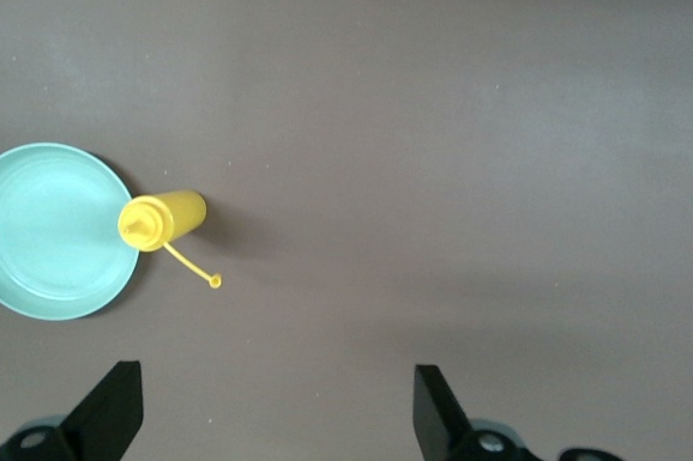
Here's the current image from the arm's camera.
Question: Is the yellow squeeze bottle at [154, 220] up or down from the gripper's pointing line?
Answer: You'd move up.

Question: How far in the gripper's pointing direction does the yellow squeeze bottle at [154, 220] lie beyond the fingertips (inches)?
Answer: 9.0 inches along the approach axis.

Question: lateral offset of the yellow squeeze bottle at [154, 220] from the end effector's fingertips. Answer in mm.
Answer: 119 millimeters left or so.

